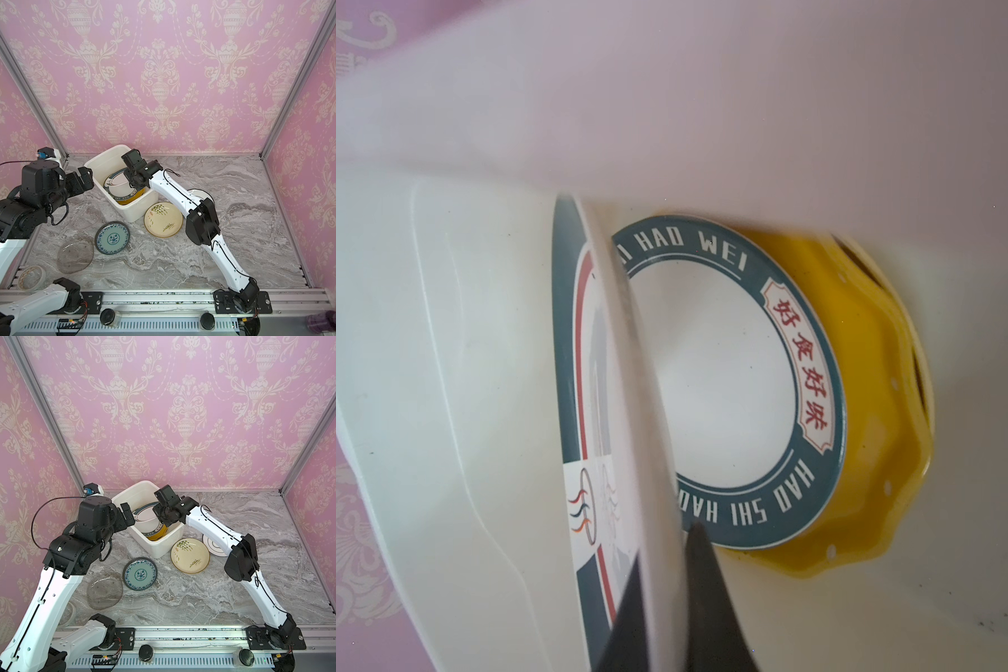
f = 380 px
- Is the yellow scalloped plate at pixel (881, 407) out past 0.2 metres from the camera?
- no
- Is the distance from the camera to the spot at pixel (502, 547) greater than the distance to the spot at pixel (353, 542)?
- no
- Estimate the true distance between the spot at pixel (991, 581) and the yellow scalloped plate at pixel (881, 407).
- 0.104 metres
